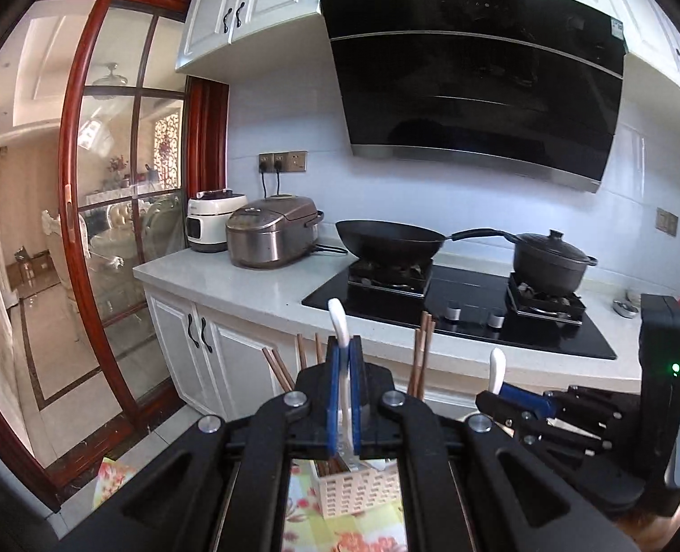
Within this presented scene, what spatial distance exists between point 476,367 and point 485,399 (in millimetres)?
323

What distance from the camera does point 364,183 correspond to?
1.024 metres

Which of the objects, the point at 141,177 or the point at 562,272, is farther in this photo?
the point at 141,177

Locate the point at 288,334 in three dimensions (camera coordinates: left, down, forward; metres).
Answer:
(0.122, 0.139, 0.634)

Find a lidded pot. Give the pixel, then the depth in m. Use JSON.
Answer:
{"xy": [550, 258], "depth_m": 0.512}

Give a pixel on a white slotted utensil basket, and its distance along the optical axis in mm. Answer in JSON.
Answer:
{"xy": [359, 491], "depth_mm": 229}

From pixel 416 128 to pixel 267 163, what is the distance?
0.700 meters

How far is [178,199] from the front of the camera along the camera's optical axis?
1200mm

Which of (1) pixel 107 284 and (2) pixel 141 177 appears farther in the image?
(2) pixel 141 177

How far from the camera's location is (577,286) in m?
0.518

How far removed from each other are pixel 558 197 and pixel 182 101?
171.9 centimetres

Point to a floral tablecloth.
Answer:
(346, 538)

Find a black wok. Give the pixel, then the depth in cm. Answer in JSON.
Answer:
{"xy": [391, 243], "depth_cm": 62.6}

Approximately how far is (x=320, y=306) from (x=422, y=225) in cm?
55.7

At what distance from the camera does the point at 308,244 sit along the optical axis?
3.175ft

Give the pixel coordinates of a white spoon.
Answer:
[339,323]

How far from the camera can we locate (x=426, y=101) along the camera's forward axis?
2.199ft

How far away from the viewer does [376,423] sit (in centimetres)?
7.4

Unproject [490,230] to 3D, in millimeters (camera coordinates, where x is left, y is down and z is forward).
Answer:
(-440, -133, 718)

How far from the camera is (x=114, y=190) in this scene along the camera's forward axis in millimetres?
834

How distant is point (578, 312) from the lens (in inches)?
19.89
